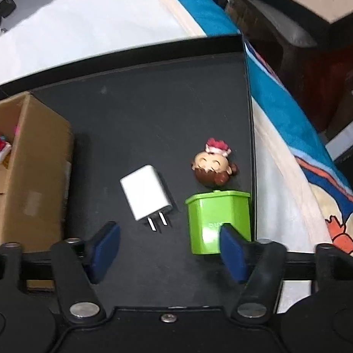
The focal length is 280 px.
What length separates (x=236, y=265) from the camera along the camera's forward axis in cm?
10.0

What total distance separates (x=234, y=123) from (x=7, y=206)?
0.24 metres

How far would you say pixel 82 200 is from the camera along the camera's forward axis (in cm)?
31.7

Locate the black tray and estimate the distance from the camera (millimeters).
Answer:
[146,98], 337 millimeters

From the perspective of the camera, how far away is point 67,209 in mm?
318

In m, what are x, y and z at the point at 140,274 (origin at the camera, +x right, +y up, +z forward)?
(-0.036, -0.099, 0.272)

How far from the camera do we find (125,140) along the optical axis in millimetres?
326

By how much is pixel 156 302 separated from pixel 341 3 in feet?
1.59

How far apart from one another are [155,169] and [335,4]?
372 mm

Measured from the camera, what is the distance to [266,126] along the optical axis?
0.926 ft

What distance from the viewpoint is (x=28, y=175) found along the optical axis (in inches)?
9.70

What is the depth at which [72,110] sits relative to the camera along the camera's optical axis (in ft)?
1.20

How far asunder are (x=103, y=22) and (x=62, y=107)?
0.17 meters

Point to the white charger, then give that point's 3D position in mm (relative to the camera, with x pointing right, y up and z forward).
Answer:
(146,192), at (-29, -16, 277)

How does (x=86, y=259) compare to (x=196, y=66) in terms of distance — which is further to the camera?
(x=196, y=66)

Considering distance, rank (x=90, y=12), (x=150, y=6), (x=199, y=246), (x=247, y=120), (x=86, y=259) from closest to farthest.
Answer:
(x=86, y=259) → (x=199, y=246) → (x=247, y=120) → (x=150, y=6) → (x=90, y=12)

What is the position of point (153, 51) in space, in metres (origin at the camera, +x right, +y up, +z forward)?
(-0.029, 0.155, 0.331)

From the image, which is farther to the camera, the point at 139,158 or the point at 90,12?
the point at 90,12

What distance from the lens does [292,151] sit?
0.879 feet

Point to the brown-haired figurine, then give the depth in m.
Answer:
[213, 163], 0.258 m
